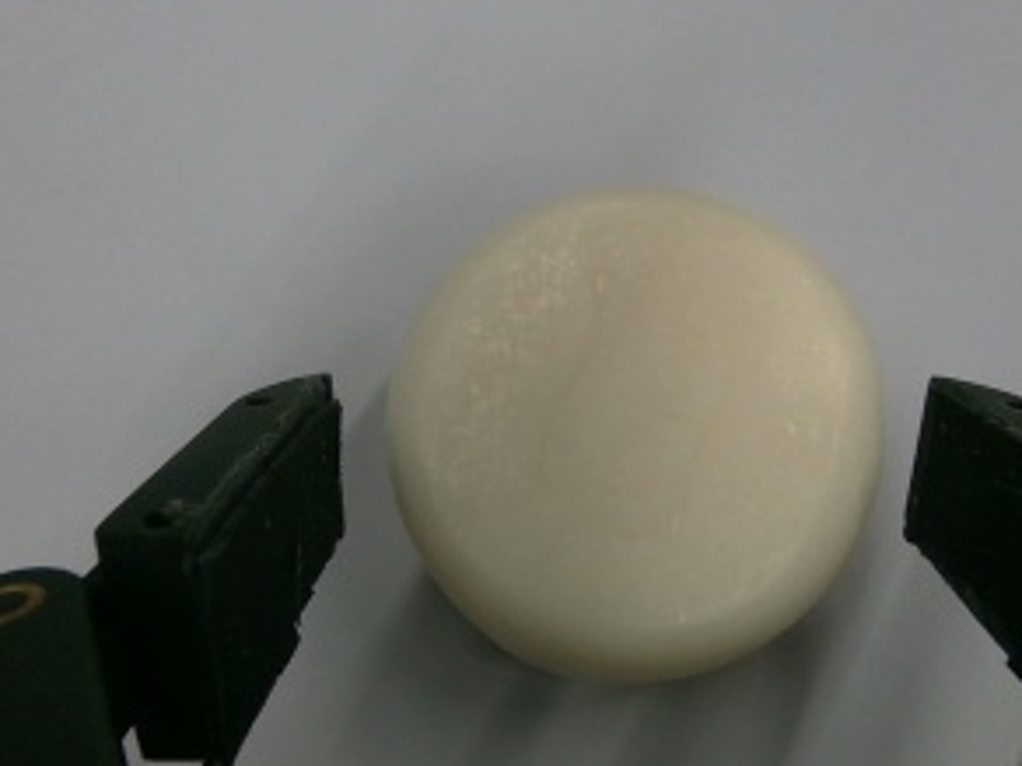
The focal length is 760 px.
How wide is the round cream-white soap bar from the gripper's point of view? Roughly is fine. Use a full sentence. Answer: To grasp the round cream-white soap bar, the gripper must open about 62 mm.
Estimate how far from the lens the round cream-white soap bar is. Roughly is fine. Use a full sentence. Answer: The depth of the round cream-white soap bar is 96 mm.
